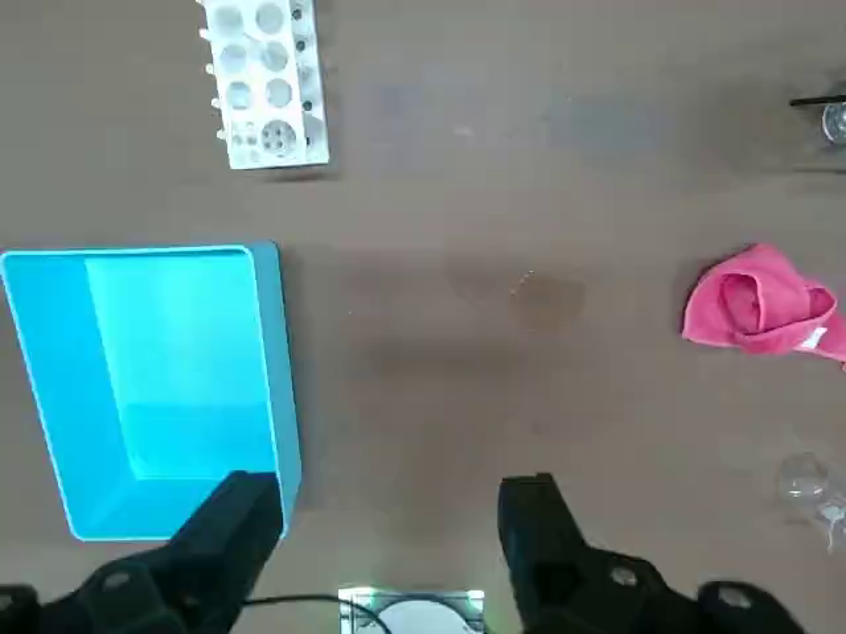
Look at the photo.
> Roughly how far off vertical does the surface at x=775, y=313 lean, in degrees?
82 degrees.
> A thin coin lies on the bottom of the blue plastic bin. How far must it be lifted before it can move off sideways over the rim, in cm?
9.7 centimetres.
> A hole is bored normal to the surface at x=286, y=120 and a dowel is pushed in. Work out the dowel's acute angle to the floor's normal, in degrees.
3 degrees.
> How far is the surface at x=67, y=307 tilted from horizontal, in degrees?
86 degrees.
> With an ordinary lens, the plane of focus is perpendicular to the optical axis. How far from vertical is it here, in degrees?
74 degrees.
